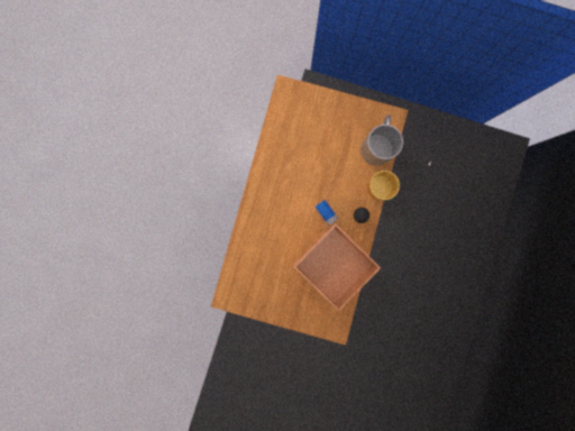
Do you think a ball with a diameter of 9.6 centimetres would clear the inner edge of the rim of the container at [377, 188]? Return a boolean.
False
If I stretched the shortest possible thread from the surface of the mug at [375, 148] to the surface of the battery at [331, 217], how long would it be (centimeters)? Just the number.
15.3
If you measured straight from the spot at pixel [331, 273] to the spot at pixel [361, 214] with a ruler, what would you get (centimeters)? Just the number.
17.2
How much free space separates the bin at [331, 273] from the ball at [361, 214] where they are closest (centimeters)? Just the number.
4.8
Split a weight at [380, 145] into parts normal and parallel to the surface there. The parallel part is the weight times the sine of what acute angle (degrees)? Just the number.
0
